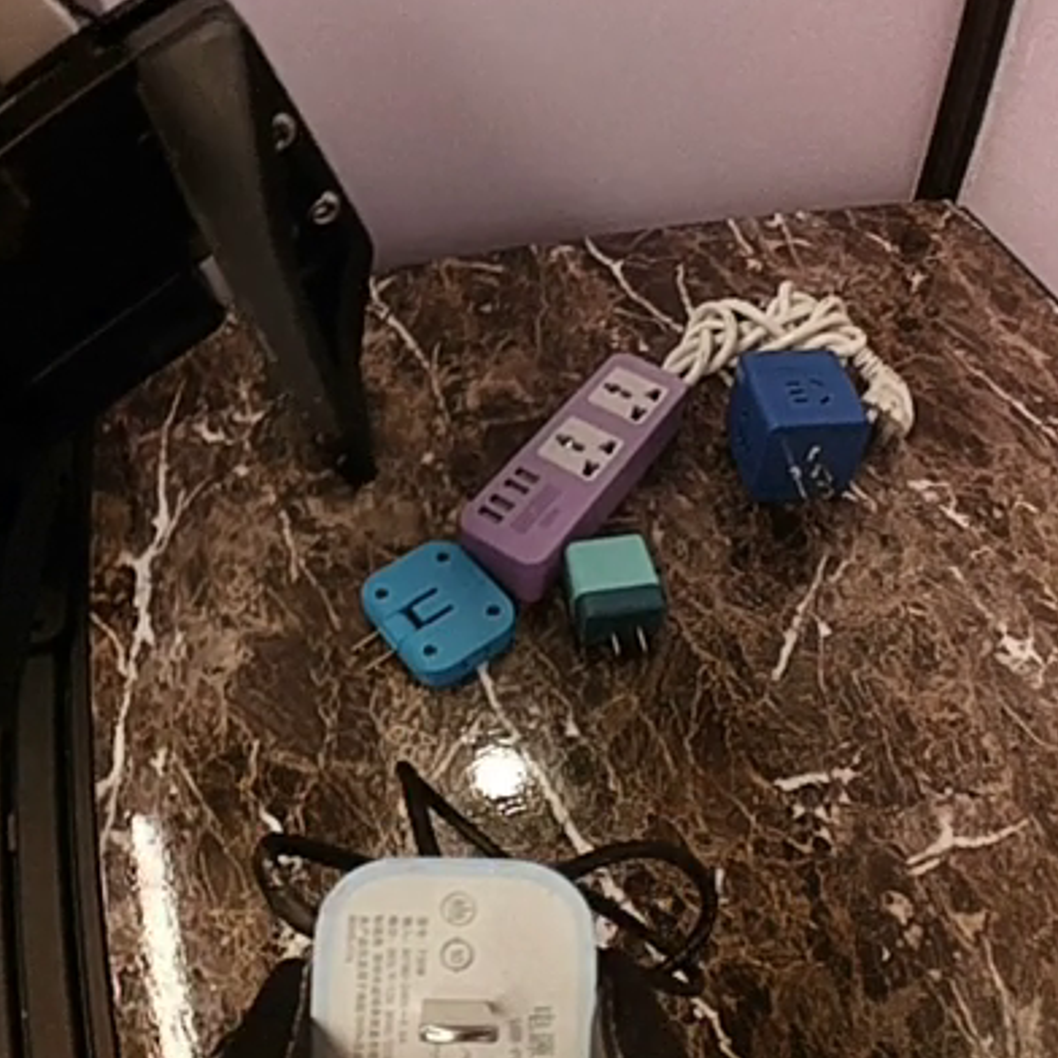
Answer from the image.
Question: In the wrist camera image, does the light blue plug adapter need to be moved right or left to be at the teal plug at (614, 592)? Answer in JSON.
Answer: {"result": "right"}

Question: At a 21 millimetres opening, is the teal plug at (614, 592) too wide for the gripper fingers? Answer in JSON.
Answer: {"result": true}

Question: With respect to the light blue plug adapter, where is the dark blue socket cube at (797, 425) in depth from the camera: closer or farther? Answer in JSON.
Answer: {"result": "farther"}

Question: To reach the teal plug at (614, 592), which way would the blue flat plug at (438, 614) need to slide across the image, right or left? Answer in JSON.
Answer: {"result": "right"}

Question: Left or right: which way does the dark blue socket cube at (797, 425) travel to reach the teal plug at (614, 592) in this shot? Answer in JSON.
Answer: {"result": "left"}

Question: I need the image direction: is the dark blue socket cube at (797, 425) up or down from the light blue plug adapter in this shot? Answer in JSON.
Answer: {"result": "up"}

Question: Assuming the dark blue socket cube at (797, 425) stays put, should the teal plug at (614, 592) be carried down or up in the picture to reach it? Answer in JSON.
Answer: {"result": "up"}

